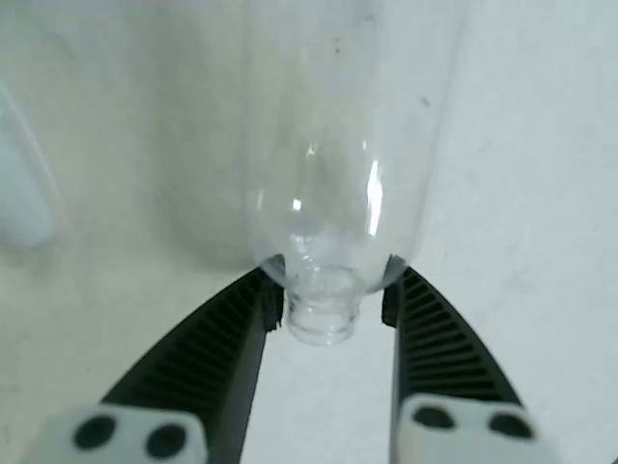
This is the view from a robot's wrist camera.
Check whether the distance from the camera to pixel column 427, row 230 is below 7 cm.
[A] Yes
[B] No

[B] No

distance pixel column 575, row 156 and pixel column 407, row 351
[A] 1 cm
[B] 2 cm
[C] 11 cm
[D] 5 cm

[C] 11 cm

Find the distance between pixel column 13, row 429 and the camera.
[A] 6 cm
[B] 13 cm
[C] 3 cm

[B] 13 cm

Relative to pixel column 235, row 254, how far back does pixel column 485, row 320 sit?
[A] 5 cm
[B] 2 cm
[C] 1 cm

[A] 5 cm

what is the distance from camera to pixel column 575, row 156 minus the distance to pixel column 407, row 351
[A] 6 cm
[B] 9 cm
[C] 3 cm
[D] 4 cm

[A] 6 cm

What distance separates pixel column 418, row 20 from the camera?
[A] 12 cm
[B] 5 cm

[A] 12 cm

